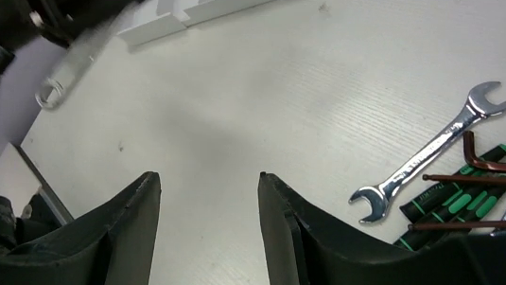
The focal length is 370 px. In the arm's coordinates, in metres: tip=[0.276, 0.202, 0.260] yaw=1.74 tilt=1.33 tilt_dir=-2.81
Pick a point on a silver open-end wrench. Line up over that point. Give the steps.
Silver open-end wrench: at (433, 153)
Spot straight below the gripper: (361, 246)
Offset right in the image ≈ 0.076 m
Offset up in the image ≈ 0.073 m
Image right, in the arm's axes = (cos(yaw), sin(yaw)) = (cos(1.74), sin(1.74)) = (-0.168, 0.986)
Image up, in the arm's axes = (-sin(yaw), cos(yaw)) = (-0.986, -0.168)
Move = offset right * image right + offset up * image up = 0.076 * (-0.168, 0.986) + 0.073 * (-0.986, -0.168) = (-0.085, 0.063) m
Goal = tip + move = (0.276, 0.202) + (-0.085, 0.063) = (0.191, 0.265) m
Distance to move = sqrt((-0.085)^2 + 0.063^2) = 0.106 m
Lined up before the move (within 0.02 m)? 0.106 >= 0.02, so no
